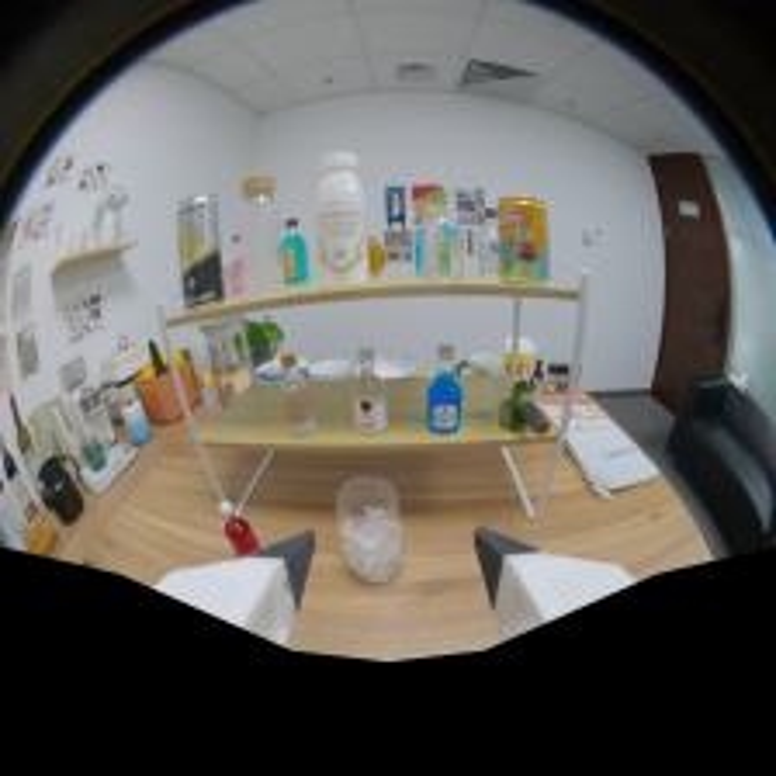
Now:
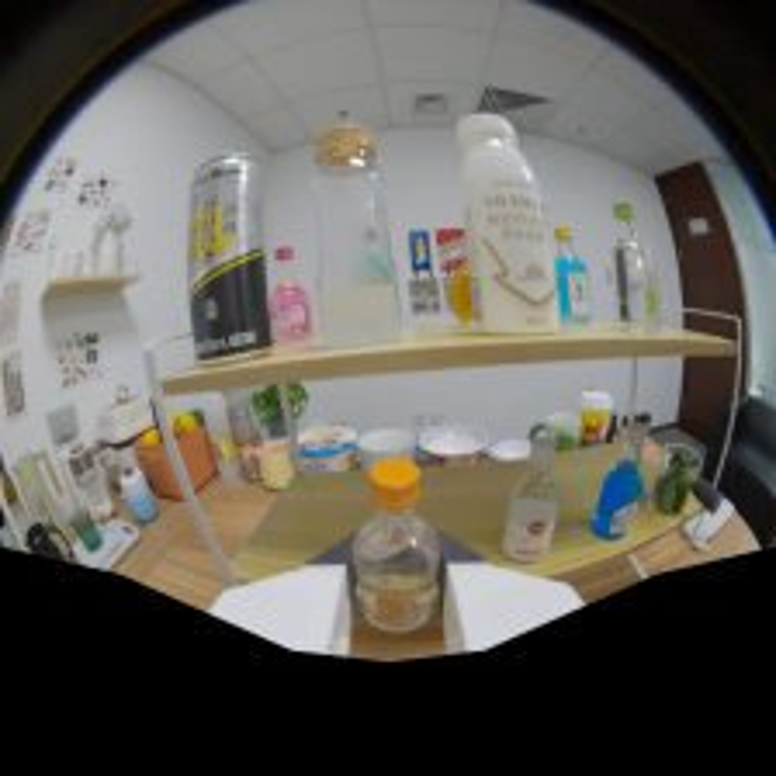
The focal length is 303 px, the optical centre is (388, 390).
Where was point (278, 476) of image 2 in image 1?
hidden
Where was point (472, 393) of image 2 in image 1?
[441, 338]
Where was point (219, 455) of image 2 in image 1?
[202, 385]
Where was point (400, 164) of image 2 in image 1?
[381, 125]
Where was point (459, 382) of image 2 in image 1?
[428, 328]
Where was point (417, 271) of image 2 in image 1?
[391, 223]
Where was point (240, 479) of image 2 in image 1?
[218, 404]
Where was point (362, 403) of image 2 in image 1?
[337, 345]
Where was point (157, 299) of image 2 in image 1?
[151, 259]
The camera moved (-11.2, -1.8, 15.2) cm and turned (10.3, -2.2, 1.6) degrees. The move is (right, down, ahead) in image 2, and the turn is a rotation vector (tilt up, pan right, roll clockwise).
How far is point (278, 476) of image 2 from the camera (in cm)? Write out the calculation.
In image 1: hidden, so can't triangulate
Depth by eye ~ 60.8 cm
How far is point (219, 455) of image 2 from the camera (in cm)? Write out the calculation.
In image 1: (202, 385)
Lens distortion: too large to triangulate
Depth by eye ~ 64.3 cm
